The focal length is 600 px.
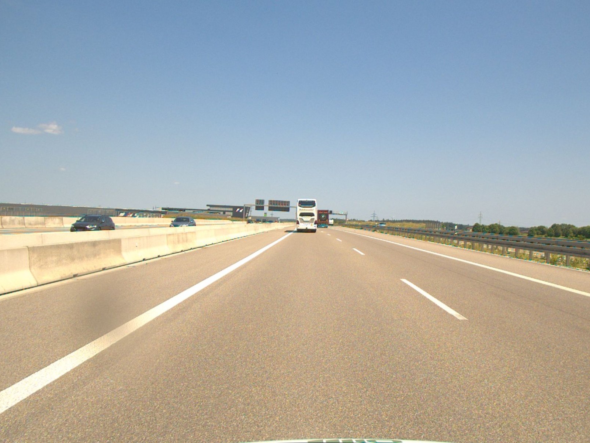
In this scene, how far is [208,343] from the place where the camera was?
7406 mm

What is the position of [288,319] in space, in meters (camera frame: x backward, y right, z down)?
(-9.22, -0.09, 1.44)

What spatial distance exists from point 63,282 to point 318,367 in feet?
31.7

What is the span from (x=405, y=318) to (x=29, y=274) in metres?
8.15

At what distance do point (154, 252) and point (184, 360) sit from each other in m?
16.4

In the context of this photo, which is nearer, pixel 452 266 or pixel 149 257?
pixel 452 266

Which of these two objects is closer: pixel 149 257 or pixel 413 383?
pixel 413 383

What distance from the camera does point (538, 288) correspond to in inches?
546

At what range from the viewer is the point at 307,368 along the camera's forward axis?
6123 mm

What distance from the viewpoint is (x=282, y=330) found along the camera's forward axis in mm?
8302

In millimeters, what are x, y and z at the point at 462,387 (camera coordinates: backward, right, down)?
(-5472, 1559, 1470)

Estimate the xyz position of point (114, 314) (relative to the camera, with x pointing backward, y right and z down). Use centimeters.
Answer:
(-947, -281, 139)

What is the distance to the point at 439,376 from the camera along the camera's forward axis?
19.2 feet

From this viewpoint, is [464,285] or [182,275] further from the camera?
[182,275]

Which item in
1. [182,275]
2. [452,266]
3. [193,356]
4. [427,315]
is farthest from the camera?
[452,266]

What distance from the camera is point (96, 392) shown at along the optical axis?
531 centimetres

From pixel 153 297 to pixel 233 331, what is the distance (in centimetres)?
384

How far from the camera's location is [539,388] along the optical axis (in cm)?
543

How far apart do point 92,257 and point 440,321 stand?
10.7 meters

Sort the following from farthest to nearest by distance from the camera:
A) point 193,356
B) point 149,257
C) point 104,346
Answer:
point 149,257 > point 104,346 > point 193,356

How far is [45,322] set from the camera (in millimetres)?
8779

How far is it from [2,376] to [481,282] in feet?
38.9

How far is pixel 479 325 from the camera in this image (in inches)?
345
